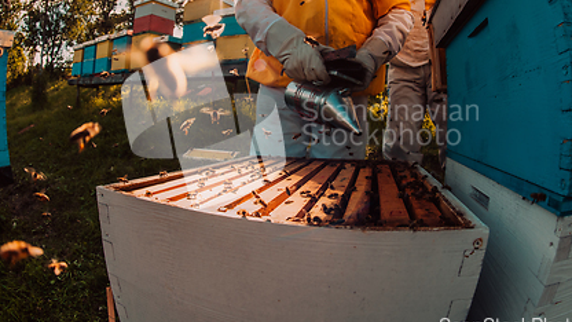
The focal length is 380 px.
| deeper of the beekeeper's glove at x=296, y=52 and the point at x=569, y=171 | The beekeeper's glove at x=296, y=52. |
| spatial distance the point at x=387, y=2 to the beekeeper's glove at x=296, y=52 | 417 mm. |
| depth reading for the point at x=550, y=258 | 497 mm. |
